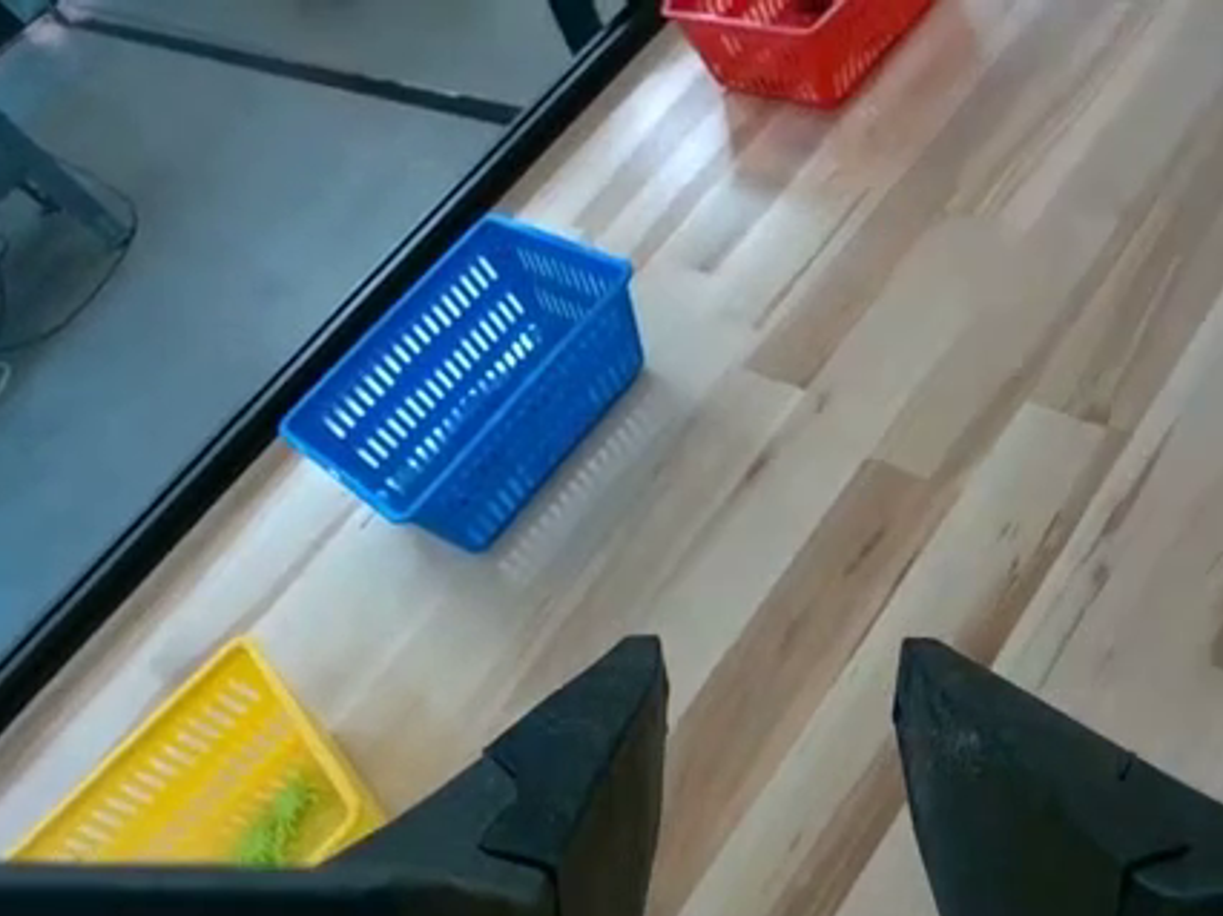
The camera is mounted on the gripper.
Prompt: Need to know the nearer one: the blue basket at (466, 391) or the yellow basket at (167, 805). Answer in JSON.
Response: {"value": "yellow basket"}

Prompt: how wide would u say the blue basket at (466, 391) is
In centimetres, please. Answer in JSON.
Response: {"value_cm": 16.6}

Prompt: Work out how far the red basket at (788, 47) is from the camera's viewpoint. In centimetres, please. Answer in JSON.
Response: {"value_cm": 48.6}

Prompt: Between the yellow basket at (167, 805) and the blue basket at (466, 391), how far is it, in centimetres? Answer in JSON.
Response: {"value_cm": 23.6}

